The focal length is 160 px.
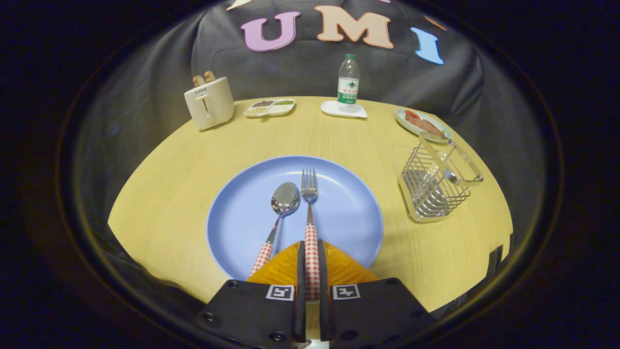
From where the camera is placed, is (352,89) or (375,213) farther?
(352,89)

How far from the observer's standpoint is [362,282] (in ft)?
0.24

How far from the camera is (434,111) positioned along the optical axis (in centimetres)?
56.8

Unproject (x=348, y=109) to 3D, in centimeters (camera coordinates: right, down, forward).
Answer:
(11.0, -25.6, 44.4)

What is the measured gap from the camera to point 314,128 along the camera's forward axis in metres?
0.38

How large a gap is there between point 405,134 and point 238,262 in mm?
480

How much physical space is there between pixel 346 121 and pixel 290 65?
46.7 cm

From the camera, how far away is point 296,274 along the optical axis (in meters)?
0.08

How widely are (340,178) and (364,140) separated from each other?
165mm

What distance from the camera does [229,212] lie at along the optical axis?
0.19 meters

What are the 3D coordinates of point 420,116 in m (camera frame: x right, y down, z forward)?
(0.401, -0.276, 0.446)

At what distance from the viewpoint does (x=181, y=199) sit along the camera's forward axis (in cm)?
22.3

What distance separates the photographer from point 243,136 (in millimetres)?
362

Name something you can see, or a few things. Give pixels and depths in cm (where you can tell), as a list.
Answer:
- fork (310, 218)
- spoon (281, 213): 19.4 cm
- wire holder (438, 187)
- wooden table (164, 194)
- blue plate (348, 218): 19.1 cm

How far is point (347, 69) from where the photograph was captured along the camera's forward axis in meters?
0.34

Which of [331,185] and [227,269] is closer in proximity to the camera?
[227,269]

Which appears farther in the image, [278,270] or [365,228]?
[365,228]

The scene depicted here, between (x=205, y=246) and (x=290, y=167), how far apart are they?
0.629ft
